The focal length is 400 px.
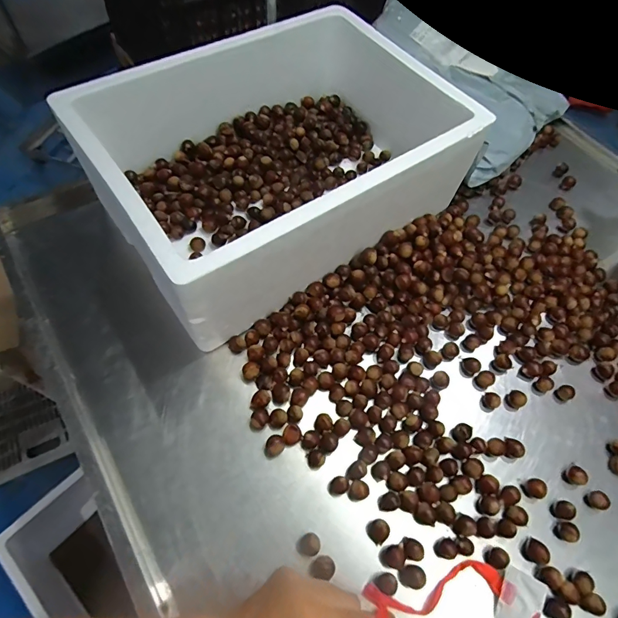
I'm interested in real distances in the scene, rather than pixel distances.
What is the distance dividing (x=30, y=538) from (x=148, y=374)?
840 mm

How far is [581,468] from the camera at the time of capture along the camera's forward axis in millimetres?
509

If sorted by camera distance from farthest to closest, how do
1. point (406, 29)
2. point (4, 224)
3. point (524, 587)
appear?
point (406, 29), point (4, 224), point (524, 587)

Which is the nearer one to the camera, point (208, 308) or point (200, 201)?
point (208, 308)

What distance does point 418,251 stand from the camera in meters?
0.63

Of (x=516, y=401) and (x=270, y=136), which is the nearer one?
(x=516, y=401)

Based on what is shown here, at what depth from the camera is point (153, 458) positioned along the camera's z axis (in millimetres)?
486

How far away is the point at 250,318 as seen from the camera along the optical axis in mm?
563

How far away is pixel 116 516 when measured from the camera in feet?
1.42

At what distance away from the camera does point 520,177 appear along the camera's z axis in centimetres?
75.7

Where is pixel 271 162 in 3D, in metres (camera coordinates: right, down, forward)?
(-0.065, -0.248, 0.673)

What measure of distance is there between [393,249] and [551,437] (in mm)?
342

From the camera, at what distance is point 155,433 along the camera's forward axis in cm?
50.1

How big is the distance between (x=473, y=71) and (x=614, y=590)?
83.6cm

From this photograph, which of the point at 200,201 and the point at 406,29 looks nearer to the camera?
the point at 200,201

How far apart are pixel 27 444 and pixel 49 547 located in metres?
0.32

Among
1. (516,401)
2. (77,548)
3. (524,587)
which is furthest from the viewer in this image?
(77,548)

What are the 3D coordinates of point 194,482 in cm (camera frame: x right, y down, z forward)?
(-14.0, 21.3, 47.8)

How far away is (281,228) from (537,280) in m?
0.45

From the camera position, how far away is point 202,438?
504 mm

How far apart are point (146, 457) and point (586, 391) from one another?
0.61m

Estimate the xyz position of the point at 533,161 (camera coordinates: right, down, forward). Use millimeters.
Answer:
(448, -294, 801)

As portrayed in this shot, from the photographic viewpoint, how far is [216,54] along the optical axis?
617 millimetres
